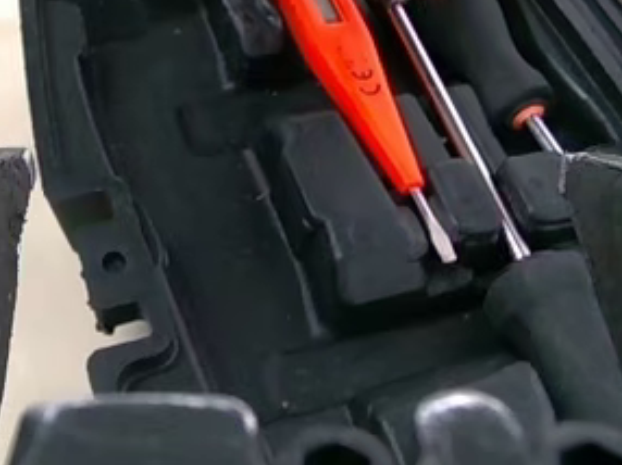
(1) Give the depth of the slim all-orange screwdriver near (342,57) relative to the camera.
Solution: About 21.5cm.
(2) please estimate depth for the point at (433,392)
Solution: That's 17.7cm.
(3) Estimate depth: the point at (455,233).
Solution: The depth is 19.6cm.
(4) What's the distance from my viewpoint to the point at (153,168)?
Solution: Estimated at 21.2cm.
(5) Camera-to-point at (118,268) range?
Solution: I'd say 17.4cm.
